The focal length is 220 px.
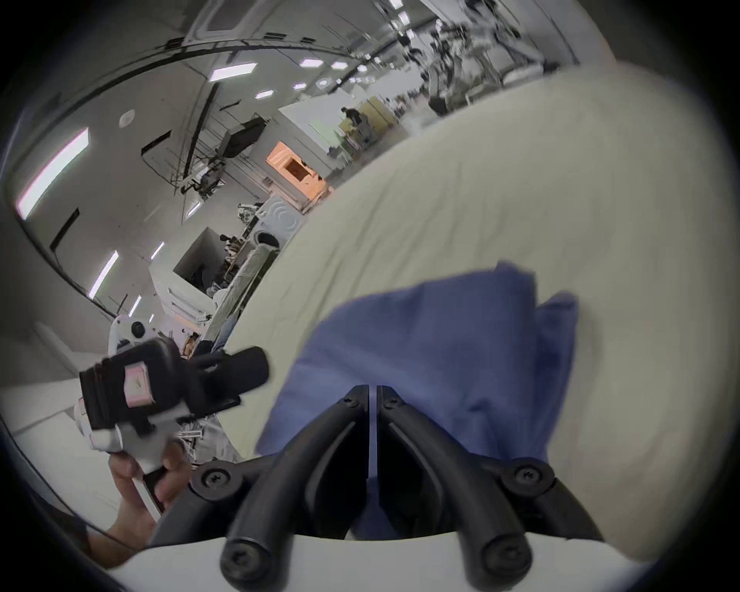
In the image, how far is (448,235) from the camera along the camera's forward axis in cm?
24.2

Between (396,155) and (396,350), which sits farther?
(396,155)

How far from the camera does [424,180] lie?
38.9 centimetres

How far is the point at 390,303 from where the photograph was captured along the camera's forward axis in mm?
231

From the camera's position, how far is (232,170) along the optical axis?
5.091 meters

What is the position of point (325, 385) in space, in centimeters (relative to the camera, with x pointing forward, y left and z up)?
(22.4, 4.8, -9.7)

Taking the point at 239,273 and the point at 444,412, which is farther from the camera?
the point at 239,273

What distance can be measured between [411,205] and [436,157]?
0.193m

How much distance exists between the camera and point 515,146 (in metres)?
0.249

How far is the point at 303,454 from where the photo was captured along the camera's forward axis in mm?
55

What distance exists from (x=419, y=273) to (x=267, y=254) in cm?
204.2

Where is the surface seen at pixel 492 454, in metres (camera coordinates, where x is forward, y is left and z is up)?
(0.093, -0.072, -0.092)

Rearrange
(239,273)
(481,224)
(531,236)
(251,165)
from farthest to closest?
(251,165)
(239,273)
(481,224)
(531,236)

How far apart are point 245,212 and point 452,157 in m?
2.841

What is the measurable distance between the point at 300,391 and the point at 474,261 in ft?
0.803

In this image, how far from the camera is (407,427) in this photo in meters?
0.068

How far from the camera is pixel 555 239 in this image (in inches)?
5.48

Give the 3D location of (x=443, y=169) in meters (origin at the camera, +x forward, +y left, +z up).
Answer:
(0.364, -0.142, 0.245)

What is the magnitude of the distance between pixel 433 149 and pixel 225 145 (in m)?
6.415

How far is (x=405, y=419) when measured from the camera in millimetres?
72

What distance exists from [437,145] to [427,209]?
328 millimetres

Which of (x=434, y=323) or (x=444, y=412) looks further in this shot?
(x=434, y=323)

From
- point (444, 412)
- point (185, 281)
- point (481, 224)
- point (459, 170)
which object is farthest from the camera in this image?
point (185, 281)
